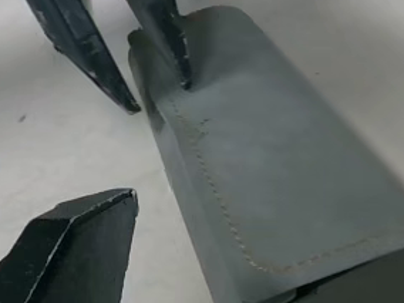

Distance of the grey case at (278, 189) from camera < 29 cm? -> yes
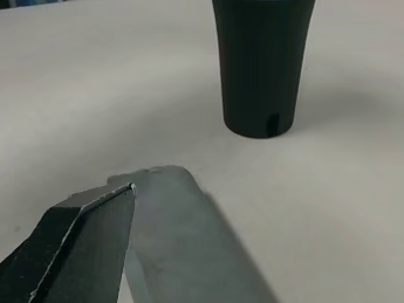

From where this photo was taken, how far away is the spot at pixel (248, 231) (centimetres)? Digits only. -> 26.5
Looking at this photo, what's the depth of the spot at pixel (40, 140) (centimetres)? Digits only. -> 35.3
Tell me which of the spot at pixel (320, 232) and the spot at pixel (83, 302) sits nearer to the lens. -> spot at pixel (83, 302)
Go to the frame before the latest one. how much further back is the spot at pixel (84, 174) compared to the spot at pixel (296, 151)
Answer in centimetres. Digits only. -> 5.8
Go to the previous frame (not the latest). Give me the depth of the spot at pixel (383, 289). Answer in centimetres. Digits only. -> 12.7
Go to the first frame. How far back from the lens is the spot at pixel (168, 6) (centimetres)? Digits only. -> 18.7
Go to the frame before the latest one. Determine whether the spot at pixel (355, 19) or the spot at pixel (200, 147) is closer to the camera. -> spot at pixel (200, 147)
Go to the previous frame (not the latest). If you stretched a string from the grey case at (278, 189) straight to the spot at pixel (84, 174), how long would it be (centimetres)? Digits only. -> 9.2
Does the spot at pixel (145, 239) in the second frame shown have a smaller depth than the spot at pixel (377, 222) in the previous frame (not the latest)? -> no
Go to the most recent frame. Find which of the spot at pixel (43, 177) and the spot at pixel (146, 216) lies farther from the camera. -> spot at pixel (43, 177)
